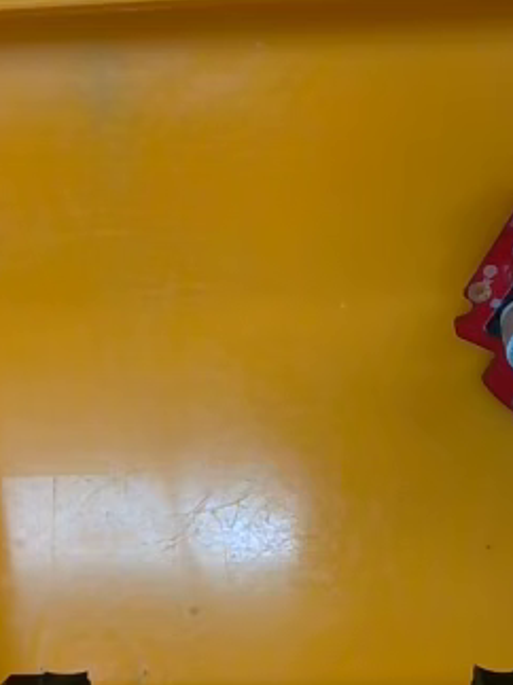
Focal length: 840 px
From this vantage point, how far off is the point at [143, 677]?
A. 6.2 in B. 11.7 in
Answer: B.
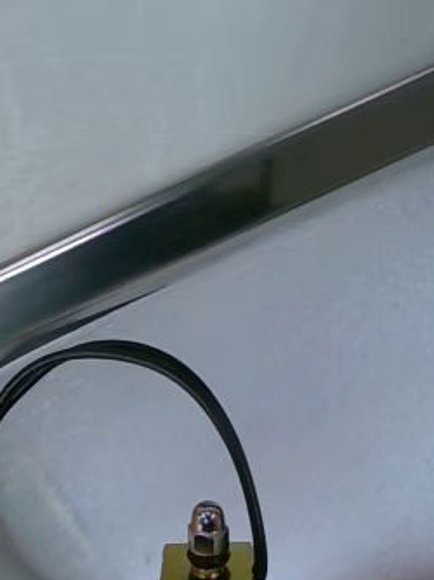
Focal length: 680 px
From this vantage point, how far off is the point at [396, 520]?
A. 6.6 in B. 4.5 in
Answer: A.
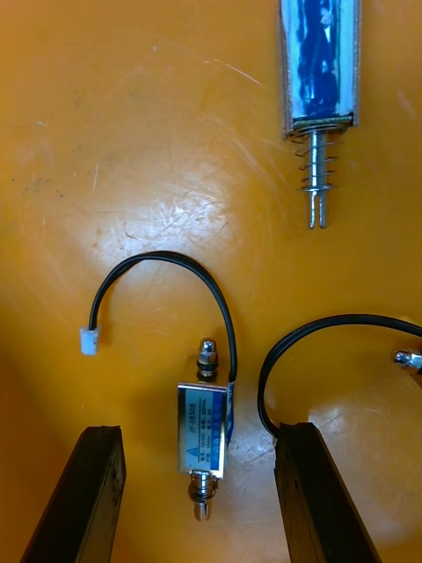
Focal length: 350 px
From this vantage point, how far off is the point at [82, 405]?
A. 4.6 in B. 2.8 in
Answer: A.
